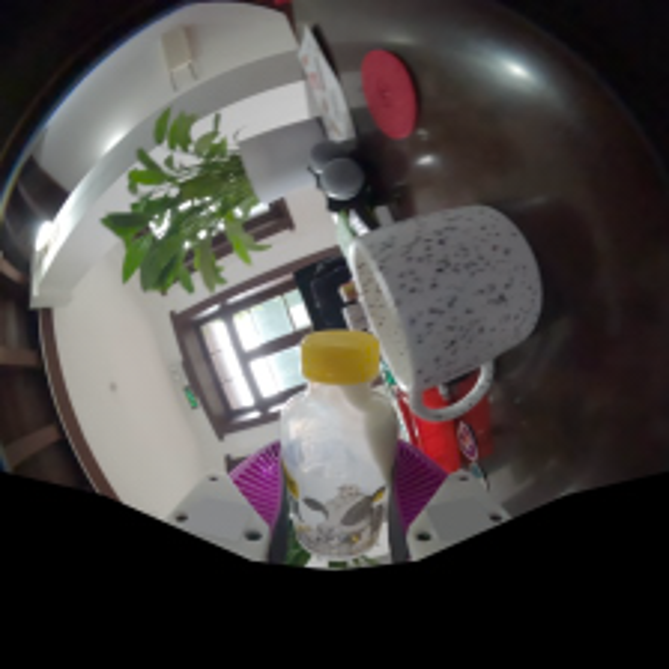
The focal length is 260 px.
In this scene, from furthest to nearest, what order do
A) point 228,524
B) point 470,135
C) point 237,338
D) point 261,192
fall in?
1. point 237,338
2. point 261,192
3. point 470,135
4. point 228,524

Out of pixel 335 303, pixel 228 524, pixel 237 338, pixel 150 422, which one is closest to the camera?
pixel 228 524

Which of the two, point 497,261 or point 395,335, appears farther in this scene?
point 395,335

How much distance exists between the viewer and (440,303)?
0.10 m

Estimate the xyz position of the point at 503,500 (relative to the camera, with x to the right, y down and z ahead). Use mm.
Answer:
(187, 185, 195)

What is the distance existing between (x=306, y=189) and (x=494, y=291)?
3496mm

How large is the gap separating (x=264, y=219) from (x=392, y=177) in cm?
328.6

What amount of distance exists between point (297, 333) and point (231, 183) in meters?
3.20

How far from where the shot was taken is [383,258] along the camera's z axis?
0.346ft

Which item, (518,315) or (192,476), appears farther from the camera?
(192,476)

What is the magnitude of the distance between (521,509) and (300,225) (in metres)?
3.38

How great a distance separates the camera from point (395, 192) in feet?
0.79

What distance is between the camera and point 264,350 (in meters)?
3.60

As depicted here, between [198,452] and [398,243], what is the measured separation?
4033mm

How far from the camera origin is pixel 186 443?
9.683 feet

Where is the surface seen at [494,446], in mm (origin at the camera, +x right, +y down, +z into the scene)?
(160, 114, 209)

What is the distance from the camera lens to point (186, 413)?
324.5 centimetres

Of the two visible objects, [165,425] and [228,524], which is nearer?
[228,524]

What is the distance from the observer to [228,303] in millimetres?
3390

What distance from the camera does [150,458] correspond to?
2.17 meters

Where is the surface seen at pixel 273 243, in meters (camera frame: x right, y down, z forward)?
(-0.786, -1.141, 3.111)

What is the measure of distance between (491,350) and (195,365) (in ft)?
12.24

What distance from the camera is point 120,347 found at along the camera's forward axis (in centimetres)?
233.5
